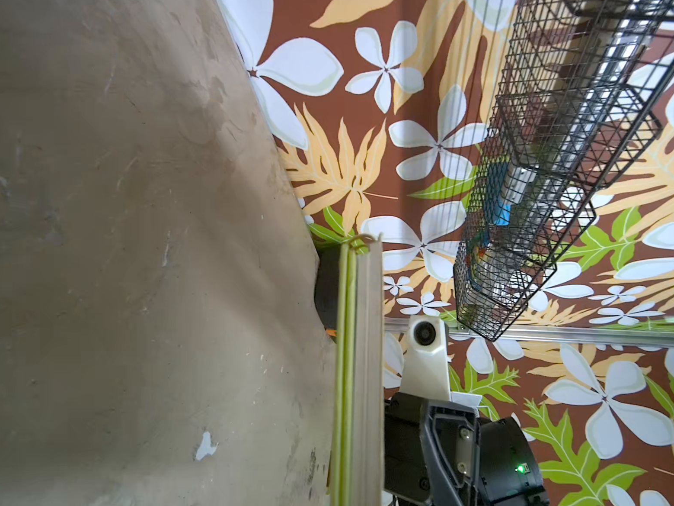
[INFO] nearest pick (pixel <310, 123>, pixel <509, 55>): Pixel <509, 55>
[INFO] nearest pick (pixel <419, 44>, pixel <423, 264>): Pixel <419, 44>
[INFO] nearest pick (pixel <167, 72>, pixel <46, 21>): Pixel <46, 21>
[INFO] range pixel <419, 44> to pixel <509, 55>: 0.099 metres
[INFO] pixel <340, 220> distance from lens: 0.569 metres
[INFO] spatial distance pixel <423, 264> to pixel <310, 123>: 0.381 metres
